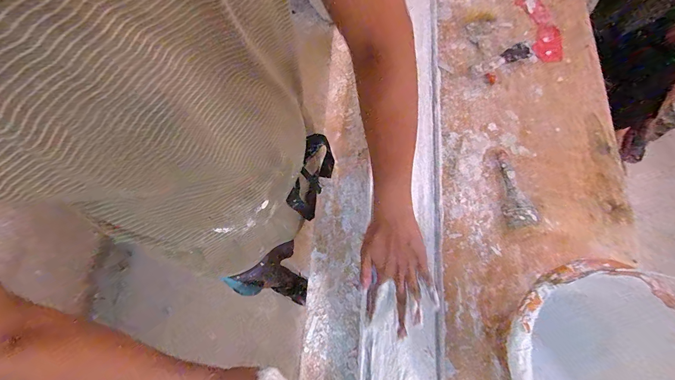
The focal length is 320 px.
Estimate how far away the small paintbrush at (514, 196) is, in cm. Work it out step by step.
Edges: (497, 153), (536, 224)
Physical size across the line of sight ≈ 15.7 cm
Apparent size = sqrt((536 - 497)^2 + (224 - 153)^2) = 81 px
Distance from the camera = focal length * physical size / apparent size = 320 * 15.7 / 81 = 62.0 cm
